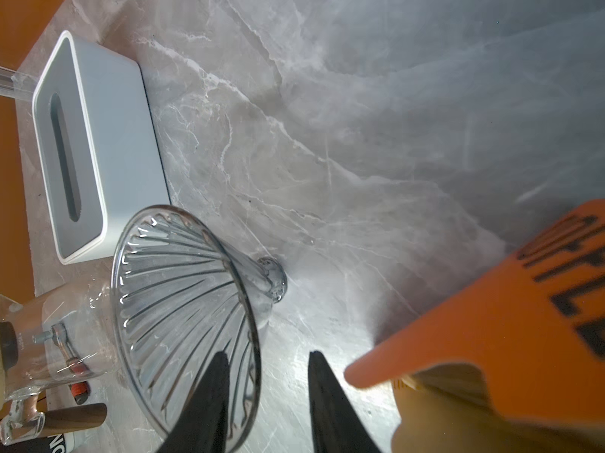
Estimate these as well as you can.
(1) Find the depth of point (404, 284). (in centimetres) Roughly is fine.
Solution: 15 cm
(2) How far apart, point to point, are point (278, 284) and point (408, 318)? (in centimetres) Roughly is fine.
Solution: 8 cm
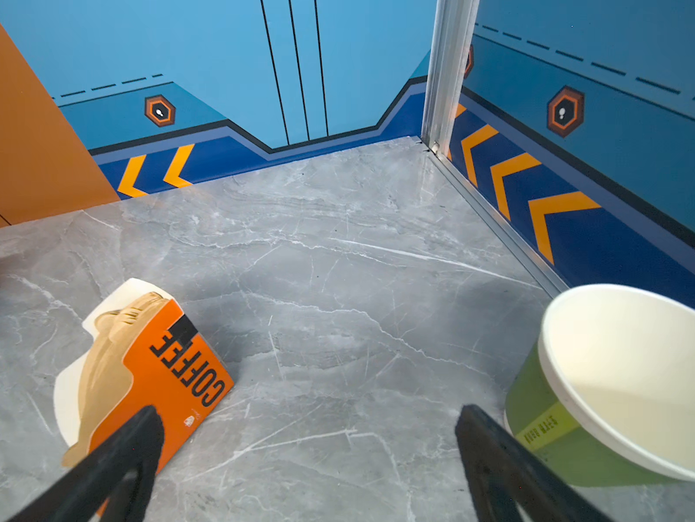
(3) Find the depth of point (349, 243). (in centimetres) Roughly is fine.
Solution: 37 cm
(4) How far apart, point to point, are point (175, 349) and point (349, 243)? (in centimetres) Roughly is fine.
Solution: 23 cm
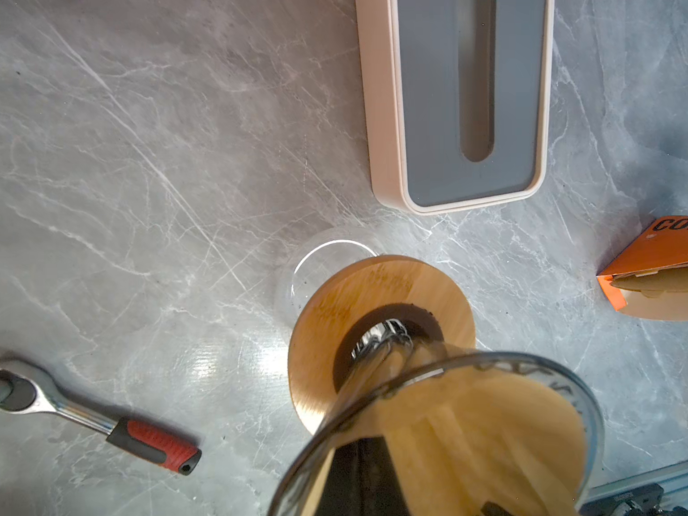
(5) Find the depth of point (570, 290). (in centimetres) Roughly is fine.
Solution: 34 cm
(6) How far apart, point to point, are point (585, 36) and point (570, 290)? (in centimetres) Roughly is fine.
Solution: 25 cm
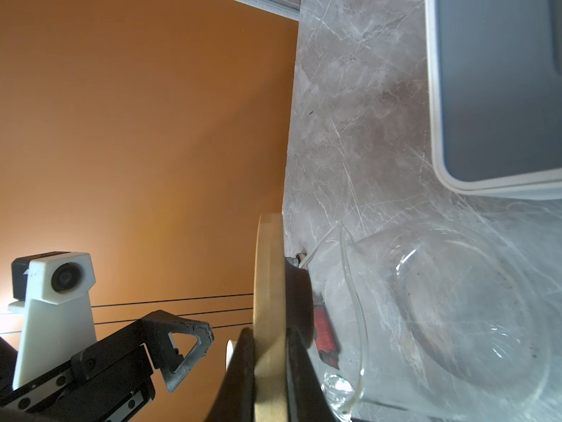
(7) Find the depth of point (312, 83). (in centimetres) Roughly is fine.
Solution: 39 cm
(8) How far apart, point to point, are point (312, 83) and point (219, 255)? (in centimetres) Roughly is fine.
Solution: 38 cm
